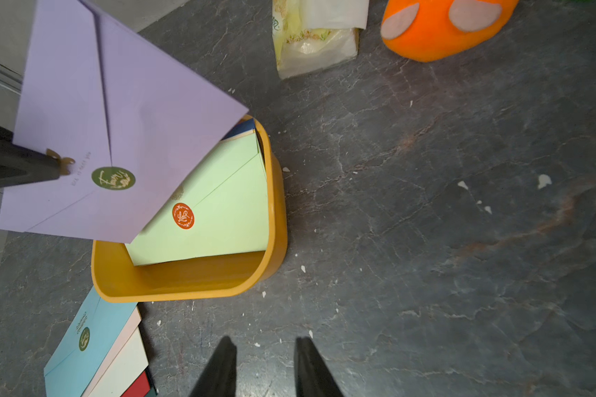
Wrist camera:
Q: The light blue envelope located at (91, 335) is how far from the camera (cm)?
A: Estimated at 35.7 centimeters.
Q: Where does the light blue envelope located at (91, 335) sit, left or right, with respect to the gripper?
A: Left, that's it.
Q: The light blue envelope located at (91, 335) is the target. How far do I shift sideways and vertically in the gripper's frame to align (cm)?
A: Move 26.8 centimeters left and 22.7 centimeters down.
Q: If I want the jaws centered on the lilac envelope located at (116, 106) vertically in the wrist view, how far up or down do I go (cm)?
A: 7.7 centimeters up.
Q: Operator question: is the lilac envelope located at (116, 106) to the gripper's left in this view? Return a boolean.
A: true
